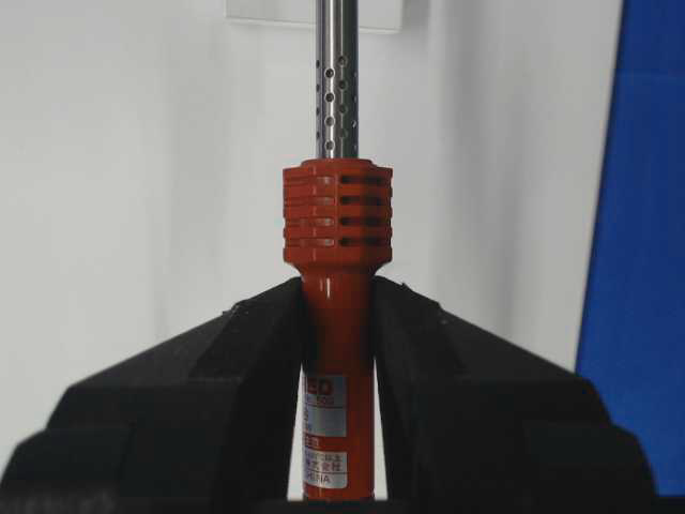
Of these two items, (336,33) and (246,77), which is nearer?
(336,33)

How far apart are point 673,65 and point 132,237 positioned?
0.708 feet

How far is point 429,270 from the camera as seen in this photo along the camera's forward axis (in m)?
0.263

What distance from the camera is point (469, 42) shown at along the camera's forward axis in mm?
245

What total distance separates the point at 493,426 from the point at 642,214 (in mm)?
238

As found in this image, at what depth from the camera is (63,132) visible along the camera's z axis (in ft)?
0.745

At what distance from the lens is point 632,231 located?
285mm

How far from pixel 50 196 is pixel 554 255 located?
0.609 feet

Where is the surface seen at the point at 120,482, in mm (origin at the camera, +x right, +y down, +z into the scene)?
(-21, 21, 67)

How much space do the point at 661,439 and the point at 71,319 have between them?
0.255 meters

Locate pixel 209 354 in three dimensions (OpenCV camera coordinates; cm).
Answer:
(-1.7, 1.2, 9.4)

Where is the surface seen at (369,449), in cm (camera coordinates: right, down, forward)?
(0.7, 4.0, 15.4)

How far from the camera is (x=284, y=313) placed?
12.1 cm

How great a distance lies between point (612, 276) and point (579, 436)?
230 millimetres

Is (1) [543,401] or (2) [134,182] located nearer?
(1) [543,401]

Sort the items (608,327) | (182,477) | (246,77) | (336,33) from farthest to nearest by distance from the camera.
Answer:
(608,327) > (246,77) > (336,33) > (182,477)

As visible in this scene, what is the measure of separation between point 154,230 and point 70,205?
0.029 meters

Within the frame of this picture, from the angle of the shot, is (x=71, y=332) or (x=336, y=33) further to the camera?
(x=71, y=332)

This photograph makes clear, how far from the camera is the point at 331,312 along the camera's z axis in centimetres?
15.1

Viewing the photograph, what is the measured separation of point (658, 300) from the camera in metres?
0.294

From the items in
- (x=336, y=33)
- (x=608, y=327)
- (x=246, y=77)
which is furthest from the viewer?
(x=608, y=327)

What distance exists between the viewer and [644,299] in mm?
292

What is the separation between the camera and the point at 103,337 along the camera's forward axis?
0.246 meters
